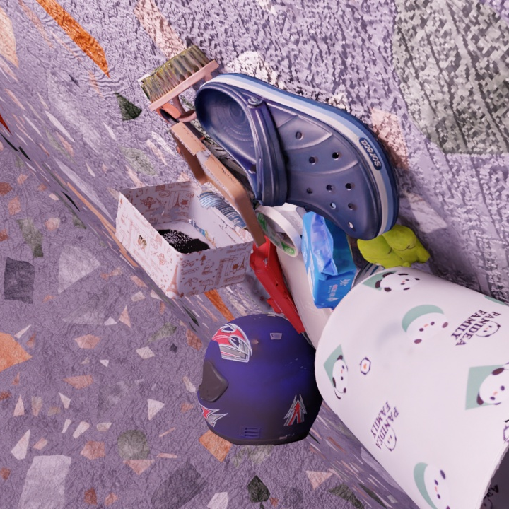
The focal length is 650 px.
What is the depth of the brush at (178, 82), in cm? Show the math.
Opposite edges: (150, 109), (217, 63)
True size across the view ~ 9.6 cm
Size in the image = sqrt((217 - 150)**2 + (109 - 63)**2) = 81 px
Depth = focal length * true size / size in the image = 650 * 9.6 / 81 = 77.0 cm
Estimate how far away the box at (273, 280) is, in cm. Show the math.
Opposite edges: (266, 238), (299, 333)
True size across the view ~ 16.3 cm
Size in the image = sqrt((299 - 266)**2 + (333 - 238)**2) = 101 px
Depth = focal length * true size / size in the image = 650 * 16.3 / 101 = 104.9 cm
